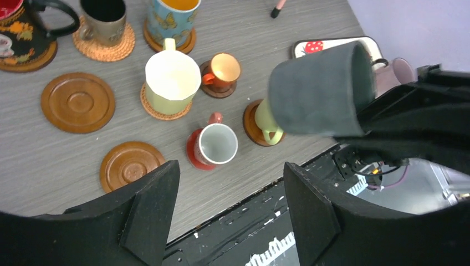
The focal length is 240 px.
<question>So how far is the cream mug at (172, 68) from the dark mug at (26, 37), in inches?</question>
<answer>Around 8.2 inches.</answer>
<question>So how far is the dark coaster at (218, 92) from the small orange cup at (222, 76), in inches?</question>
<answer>Around 2.2 inches.</answer>
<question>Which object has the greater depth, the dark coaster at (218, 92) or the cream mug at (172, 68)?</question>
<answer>The dark coaster.</answer>
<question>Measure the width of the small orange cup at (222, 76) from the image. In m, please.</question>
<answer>Around 0.060 metres.</answer>
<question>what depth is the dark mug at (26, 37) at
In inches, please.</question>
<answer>Around 13.4 inches.</answer>
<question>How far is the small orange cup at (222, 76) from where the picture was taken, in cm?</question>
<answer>Around 46.5 centimetres.</answer>
